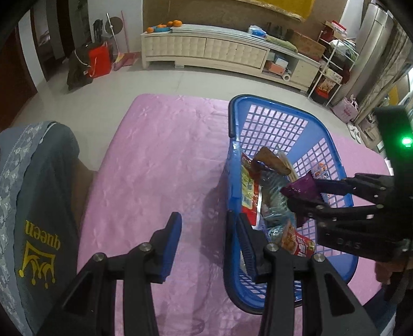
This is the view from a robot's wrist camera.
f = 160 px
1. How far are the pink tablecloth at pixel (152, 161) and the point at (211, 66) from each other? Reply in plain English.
Close to 138.1 cm.
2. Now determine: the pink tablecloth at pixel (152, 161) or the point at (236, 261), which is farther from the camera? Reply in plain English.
The pink tablecloth at pixel (152, 161) is further.
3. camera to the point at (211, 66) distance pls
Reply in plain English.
Maybe 129.5 cm.
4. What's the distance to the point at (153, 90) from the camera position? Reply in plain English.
It's roughly 111.9 cm from the lens.
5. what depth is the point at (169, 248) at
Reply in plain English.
I'd estimate 7.9 cm.
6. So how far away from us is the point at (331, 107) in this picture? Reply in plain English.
Depth: 140.6 cm.
